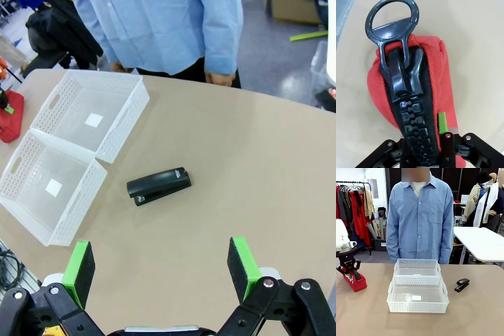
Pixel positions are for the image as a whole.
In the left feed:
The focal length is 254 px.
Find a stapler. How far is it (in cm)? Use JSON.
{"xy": [158, 185], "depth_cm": 46.4}
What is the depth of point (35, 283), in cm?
69.6
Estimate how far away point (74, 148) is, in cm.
54.5
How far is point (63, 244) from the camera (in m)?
0.514
